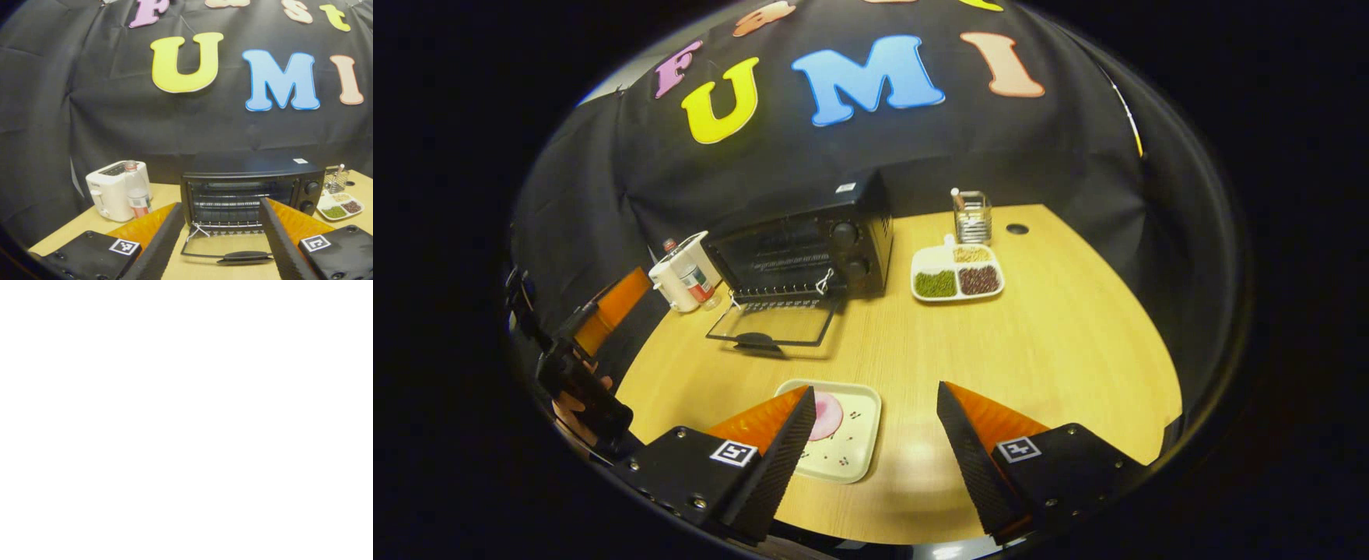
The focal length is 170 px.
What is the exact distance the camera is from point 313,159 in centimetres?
60.9

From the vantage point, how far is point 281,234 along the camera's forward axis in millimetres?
77

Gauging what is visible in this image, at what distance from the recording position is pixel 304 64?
568 millimetres

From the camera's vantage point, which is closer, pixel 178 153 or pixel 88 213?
pixel 88 213

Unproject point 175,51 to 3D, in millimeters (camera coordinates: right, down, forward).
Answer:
(-72, -471, 696)

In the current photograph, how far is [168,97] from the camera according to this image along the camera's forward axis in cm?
72.0

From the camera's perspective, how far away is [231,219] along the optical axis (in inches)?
16.41

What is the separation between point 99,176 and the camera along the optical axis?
46.1 centimetres

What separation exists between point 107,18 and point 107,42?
0.271 m

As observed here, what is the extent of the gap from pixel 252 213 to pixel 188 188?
0.214m

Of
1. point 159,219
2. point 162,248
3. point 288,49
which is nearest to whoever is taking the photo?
point 162,248

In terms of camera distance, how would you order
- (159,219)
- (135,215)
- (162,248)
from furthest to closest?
1. (135,215)
2. (159,219)
3. (162,248)

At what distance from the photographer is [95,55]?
0.764m

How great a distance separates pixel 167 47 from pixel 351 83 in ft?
3.245

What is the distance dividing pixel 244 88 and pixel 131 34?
2.340 ft

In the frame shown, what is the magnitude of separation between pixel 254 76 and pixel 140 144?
628 mm

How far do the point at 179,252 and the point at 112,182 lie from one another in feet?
0.920

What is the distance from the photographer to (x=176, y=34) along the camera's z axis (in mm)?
692

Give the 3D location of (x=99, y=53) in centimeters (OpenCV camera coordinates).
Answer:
(-53.3, -54.1, 76.2)

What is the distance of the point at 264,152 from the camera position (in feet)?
1.737

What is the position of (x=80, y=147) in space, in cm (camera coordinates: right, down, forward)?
(-61.5, 5.8, 83.3)

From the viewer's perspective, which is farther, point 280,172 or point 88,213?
point 88,213
